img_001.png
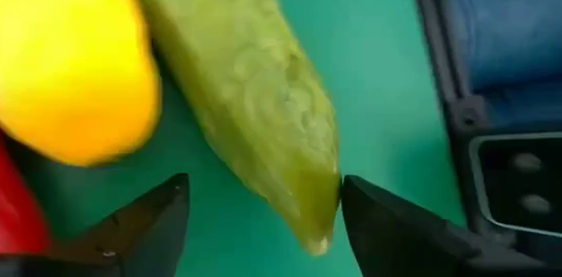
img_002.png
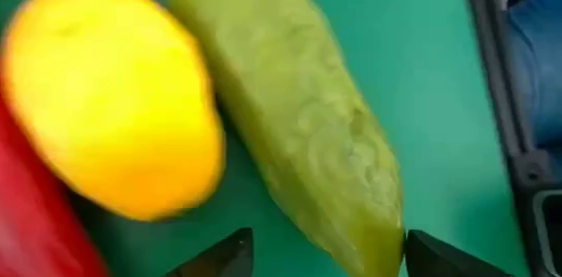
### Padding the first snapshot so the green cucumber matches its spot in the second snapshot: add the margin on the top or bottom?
top

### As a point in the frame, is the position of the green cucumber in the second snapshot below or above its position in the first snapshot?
below

